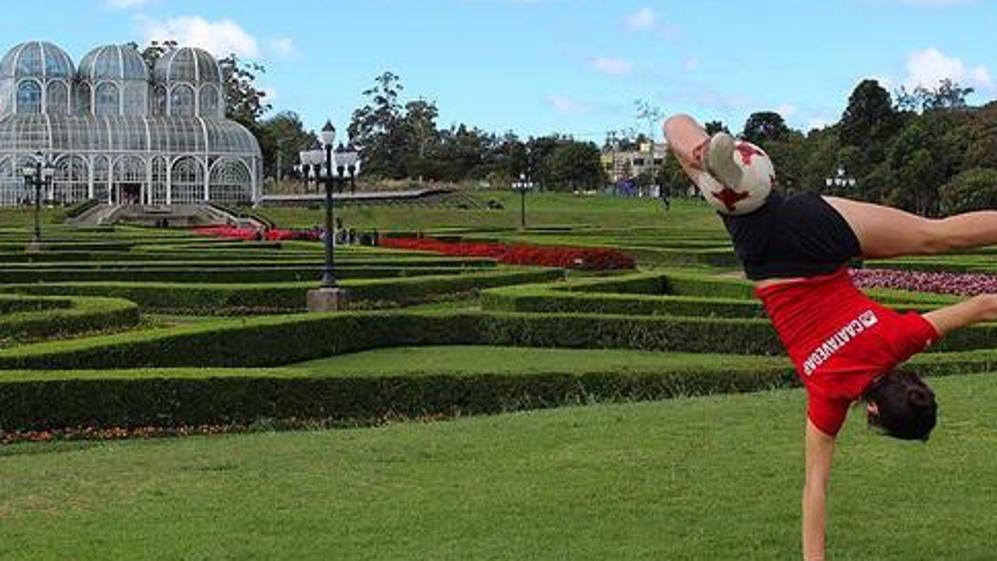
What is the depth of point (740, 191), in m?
4.734
